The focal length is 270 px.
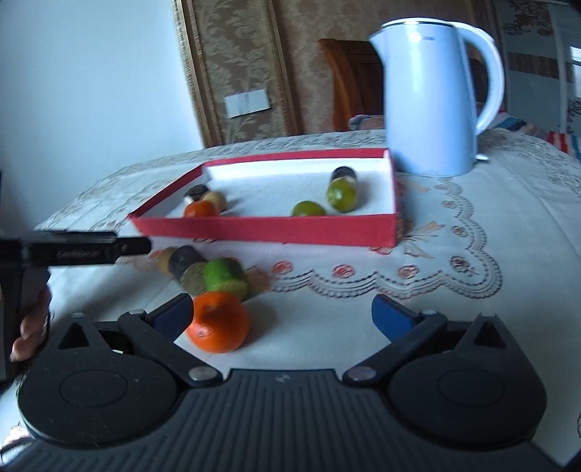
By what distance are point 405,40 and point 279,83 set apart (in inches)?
34.03

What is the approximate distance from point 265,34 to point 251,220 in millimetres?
1054

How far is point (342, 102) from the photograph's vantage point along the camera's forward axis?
45.02 inches

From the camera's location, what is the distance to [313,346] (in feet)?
0.520

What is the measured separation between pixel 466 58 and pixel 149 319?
45.8cm

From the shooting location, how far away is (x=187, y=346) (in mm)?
169

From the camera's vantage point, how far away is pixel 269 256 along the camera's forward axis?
24.9 cm

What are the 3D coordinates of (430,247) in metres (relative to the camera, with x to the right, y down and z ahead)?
(0.130, 0.015, 0.213)

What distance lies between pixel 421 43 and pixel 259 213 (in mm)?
320

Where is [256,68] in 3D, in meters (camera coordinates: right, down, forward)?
(-0.108, -0.666, 0.971)

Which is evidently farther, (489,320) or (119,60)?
(119,60)

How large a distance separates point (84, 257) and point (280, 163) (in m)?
0.315

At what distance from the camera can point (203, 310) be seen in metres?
0.156

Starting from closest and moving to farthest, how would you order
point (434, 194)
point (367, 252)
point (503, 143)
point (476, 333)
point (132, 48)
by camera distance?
point (476, 333) → point (367, 252) → point (434, 194) → point (503, 143) → point (132, 48)

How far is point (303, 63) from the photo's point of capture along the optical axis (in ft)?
3.573

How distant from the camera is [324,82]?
1.170 meters

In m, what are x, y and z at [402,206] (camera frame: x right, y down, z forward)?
(0.133, -0.026, 0.281)

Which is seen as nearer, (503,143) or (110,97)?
(503,143)

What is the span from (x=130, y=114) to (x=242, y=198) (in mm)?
873

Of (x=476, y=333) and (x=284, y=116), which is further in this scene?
(x=284, y=116)

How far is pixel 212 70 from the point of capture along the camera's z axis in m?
0.898

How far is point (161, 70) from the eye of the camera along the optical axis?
846 millimetres

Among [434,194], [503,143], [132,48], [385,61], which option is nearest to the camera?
[434,194]
